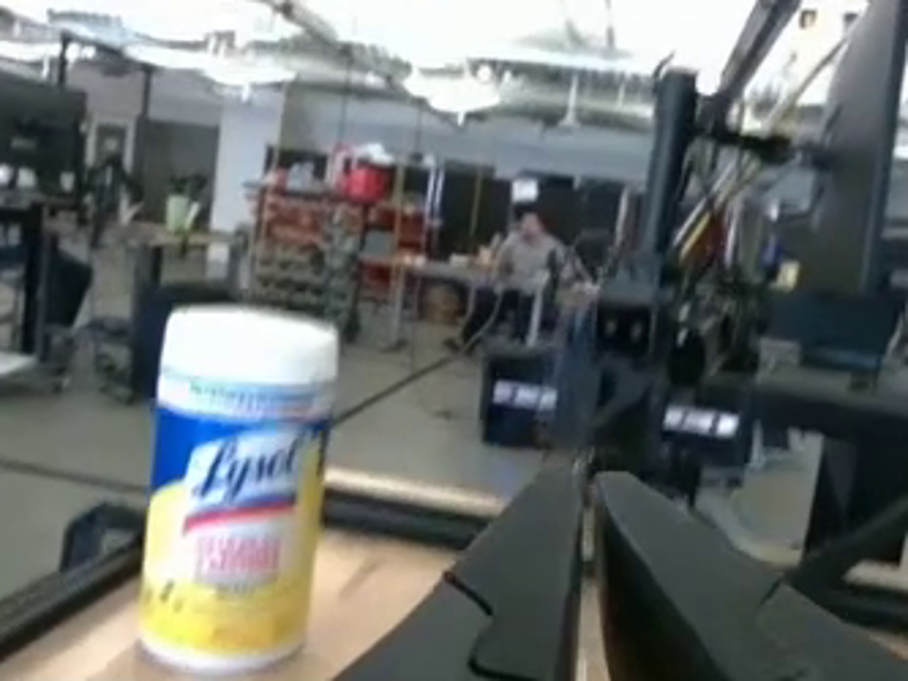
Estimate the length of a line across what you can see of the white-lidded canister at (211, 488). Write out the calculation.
Real size ~ 10.2 cm
Edge pixels: (152, 482), (320, 500)
Size in pixels = sqrt((320 - 152)**2 + (500 - 482)**2) = 169 px
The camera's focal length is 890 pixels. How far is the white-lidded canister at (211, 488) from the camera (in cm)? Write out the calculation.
Depth = focal length * real size / size in pixels = 890 * 10.2 / 169 = 53.7 cm
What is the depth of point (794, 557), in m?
0.733
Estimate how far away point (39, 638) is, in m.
0.501
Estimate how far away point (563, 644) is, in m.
0.065
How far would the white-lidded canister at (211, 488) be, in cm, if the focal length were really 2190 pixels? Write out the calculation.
Depth = focal length * real size / size in pixels = 2190 * 10.2 / 169 = 132.2 cm
